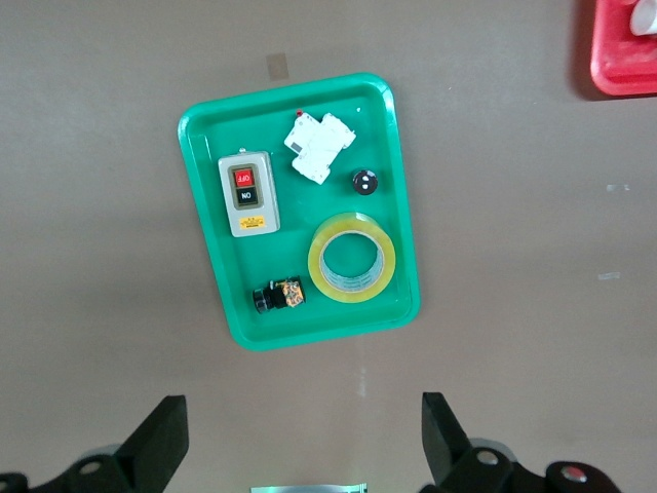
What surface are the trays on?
a plain greyish-beige surface
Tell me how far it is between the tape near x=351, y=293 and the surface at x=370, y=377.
16 cm
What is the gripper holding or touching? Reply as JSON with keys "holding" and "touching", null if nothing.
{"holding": null, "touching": null}
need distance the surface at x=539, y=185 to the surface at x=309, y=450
53 cm
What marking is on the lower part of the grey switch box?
a yellow label with dark print
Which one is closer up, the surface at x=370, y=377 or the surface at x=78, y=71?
the surface at x=78, y=71
